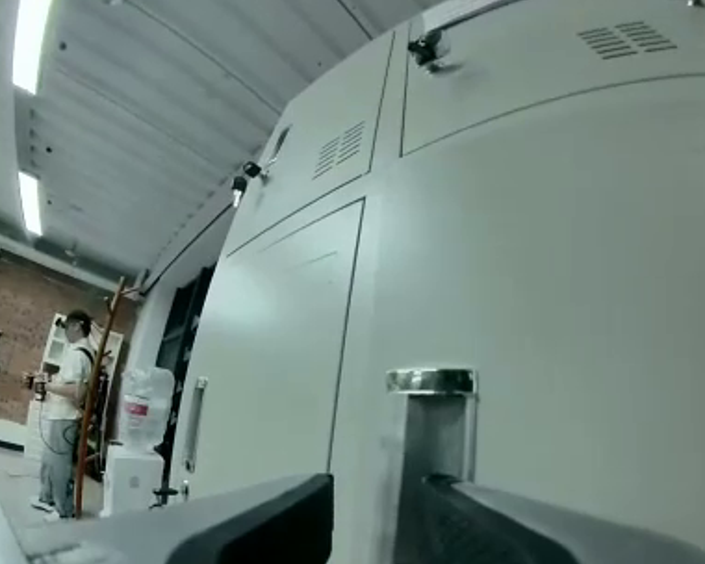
**Question:** In this picture, how far from the camera is the point at (x=331, y=271), in cm? No need to be exact.
**Answer:** ~22 cm

**Question:** Next, the distance between the point at (x=268, y=383) and the point at (x=507, y=136). Measure in cm. No need to be exact.
**Answer:** ~25 cm

**Question:** the point at (x=268, y=383) vs the point at (x=507, y=136), which is further away
**Answer:** the point at (x=268, y=383)

**Question:** Estimate the distance between the camera and the point at (x=227, y=401). Measure in cm. No need to be exact.
**Answer:** ~24 cm

**Question:** The point at (x=136, y=260) is how far from the camera, in cm? No need to be exact.
**Answer:** ~370 cm

**Question:** which of the point at (x=425, y=140) and the point at (x=557, y=357) does the camera see from farther away
**Answer:** the point at (x=425, y=140)

**Question:** Distance between the point at (x=331, y=271) and the point at (x=136, y=260) please
Measure in cm. No need to be exact.
**Answer:** ~473 cm

